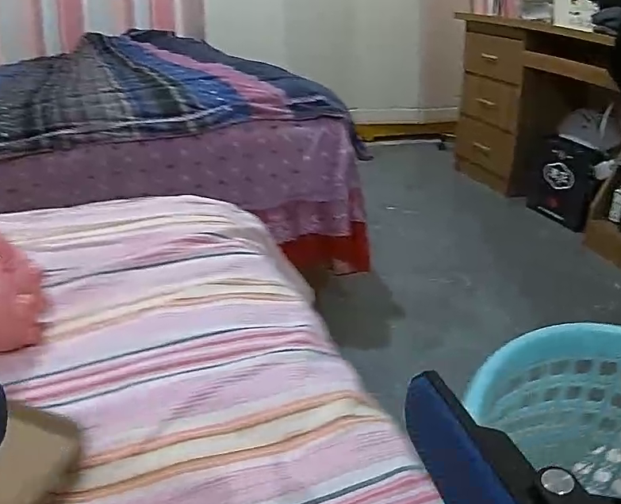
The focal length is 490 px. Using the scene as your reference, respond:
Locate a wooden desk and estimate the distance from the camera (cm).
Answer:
(521, 96), 176.9 cm

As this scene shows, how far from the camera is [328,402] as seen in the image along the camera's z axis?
260 millimetres

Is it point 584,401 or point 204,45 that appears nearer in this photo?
point 584,401

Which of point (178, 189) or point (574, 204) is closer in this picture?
point (178, 189)

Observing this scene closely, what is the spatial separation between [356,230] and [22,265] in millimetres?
840

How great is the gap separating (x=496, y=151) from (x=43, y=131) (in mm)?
1771

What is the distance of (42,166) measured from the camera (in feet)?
2.526

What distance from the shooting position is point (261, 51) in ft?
7.175

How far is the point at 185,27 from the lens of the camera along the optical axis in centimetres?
249.5

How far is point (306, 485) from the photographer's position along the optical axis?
21.0 centimetres

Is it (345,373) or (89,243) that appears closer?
(345,373)

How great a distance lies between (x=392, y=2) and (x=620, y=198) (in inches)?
60.24

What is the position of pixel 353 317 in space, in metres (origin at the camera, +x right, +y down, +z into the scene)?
(0.106, 0.157, 1.182)

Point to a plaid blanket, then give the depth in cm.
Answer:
(85, 112), 85.3 cm

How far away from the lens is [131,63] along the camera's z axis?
142.1cm

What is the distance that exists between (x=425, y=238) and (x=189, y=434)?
1.443 m

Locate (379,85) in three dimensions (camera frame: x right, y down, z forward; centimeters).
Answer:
(39.4, -87.3, 250.8)

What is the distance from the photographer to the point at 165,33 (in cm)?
244.5

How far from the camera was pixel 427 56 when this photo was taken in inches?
99.72
